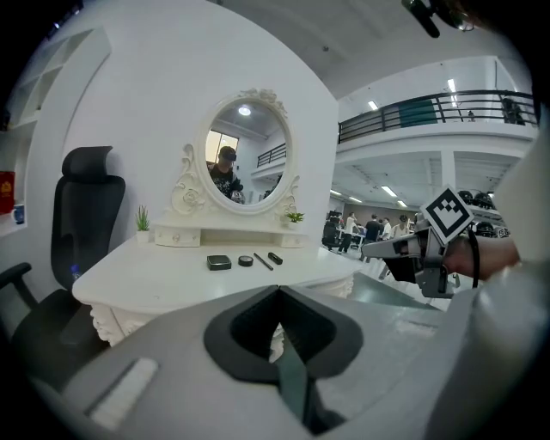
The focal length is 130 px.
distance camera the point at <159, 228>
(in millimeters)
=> 371
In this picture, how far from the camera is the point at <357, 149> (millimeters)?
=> 2311
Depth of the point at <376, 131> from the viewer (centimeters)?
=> 203.3
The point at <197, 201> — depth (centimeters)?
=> 51.9
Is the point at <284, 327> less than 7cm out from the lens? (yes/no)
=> No.
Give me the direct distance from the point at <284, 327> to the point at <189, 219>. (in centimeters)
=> 56.4
